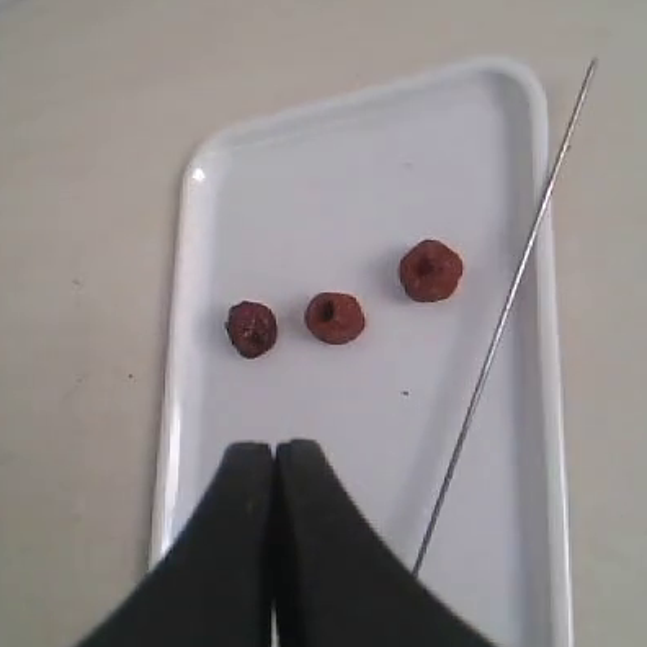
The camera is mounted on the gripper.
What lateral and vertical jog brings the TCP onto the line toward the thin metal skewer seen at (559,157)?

Right: 11.9 centimetres, then up: 0.6 centimetres

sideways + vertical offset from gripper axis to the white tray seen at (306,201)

Right: 2.2 centimetres, then down: 2.9 centimetres

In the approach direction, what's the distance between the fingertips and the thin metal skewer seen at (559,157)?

21.8 centimetres

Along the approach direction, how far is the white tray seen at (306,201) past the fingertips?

28.2 centimetres

